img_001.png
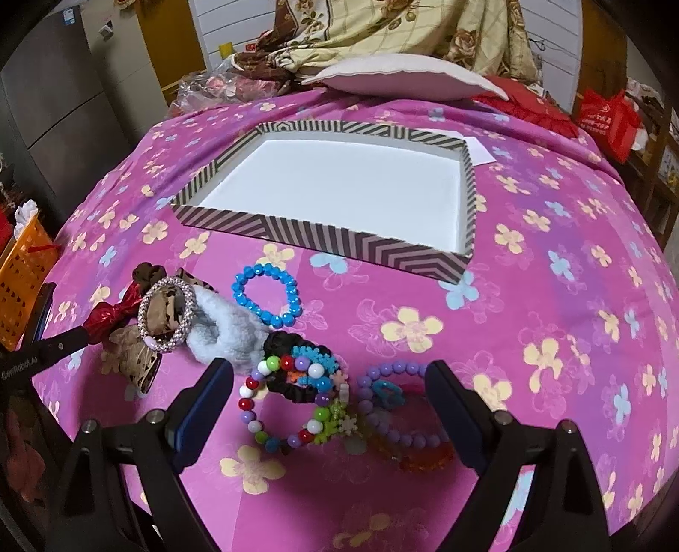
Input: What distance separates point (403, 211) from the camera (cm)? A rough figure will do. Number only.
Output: 27
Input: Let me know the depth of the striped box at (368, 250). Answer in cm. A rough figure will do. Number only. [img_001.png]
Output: 21
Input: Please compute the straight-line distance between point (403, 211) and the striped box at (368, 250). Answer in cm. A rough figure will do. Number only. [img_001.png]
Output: 8
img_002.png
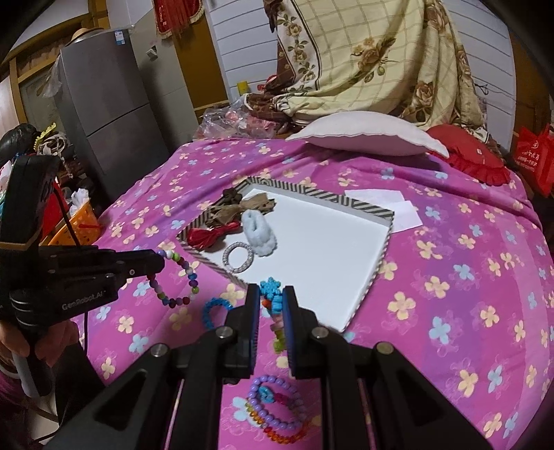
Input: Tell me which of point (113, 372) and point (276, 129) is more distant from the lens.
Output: point (276, 129)
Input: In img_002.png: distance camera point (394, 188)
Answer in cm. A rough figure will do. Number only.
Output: 41
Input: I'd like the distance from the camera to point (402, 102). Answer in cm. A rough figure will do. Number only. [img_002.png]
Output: 64
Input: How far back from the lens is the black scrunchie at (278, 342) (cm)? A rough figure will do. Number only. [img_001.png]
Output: 16
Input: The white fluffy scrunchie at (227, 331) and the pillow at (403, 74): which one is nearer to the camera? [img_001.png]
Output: white fluffy scrunchie
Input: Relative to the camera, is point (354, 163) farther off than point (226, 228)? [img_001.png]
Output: yes
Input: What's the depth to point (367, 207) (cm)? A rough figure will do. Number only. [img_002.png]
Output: 34
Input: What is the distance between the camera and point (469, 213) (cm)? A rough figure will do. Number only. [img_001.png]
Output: 22
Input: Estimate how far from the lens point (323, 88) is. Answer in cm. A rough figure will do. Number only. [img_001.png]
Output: 73
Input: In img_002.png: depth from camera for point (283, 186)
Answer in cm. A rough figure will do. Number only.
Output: 44
